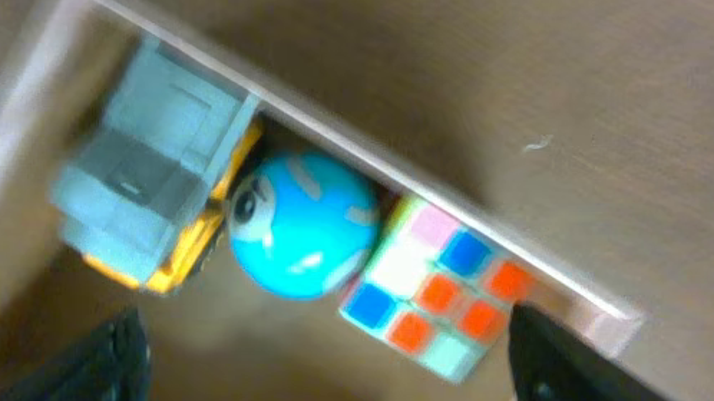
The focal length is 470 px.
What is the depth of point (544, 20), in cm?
22.7
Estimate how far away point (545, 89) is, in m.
0.23
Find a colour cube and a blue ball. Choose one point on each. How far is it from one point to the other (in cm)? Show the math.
Colour cube: at (439, 287), depth ≈ 18.1 cm
Blue ball: at (306, 219), depth ≈ 17.2 cm
Offset in the image plane ≈ 5.9 cm
Depth offset = 18.1 - 17.2 = 0.9 cm
Total distance = sqrt(offset in the image plane^2 + depth offset^2) = sqrt(5.9^2 + 0.9^2) = 6.0 cm
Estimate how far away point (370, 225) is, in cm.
18.1
